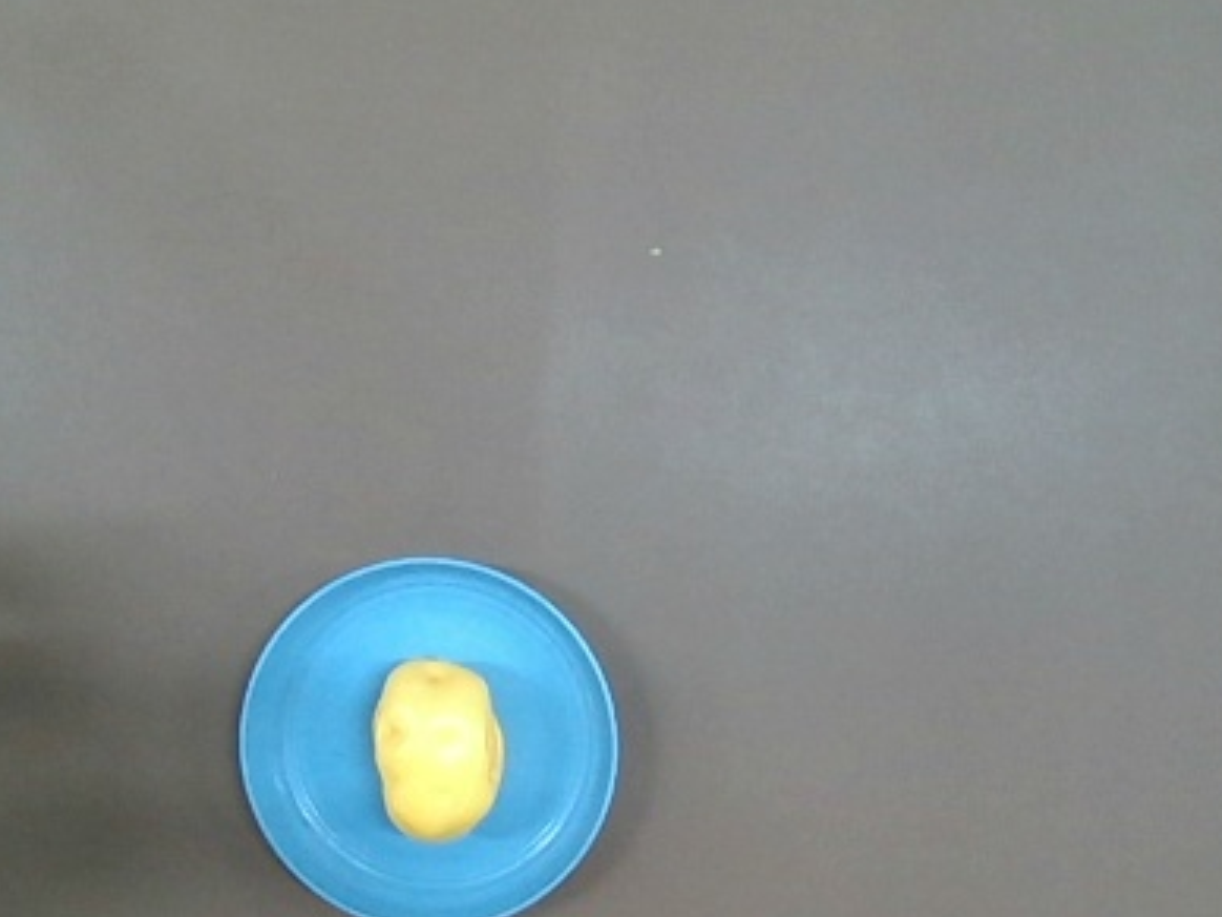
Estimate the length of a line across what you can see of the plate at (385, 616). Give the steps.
True size ≈ 19.8 cm
Edge pixels: (240, 745), (615, 745)
Size in pixels = 615 − 240 = 375 px
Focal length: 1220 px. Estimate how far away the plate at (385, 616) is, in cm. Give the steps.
Distance from the camera = focal length × true size / size in pixels = 1220 × 19.8 / 375 = 64.4 cm
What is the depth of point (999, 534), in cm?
64.3
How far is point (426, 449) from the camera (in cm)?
64.5
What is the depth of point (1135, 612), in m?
0.646
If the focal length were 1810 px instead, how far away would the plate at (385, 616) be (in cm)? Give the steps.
Distance from the camera = focal length × true size / size in pixels = 1810 × 19.8 / 375 = 95.6 cm
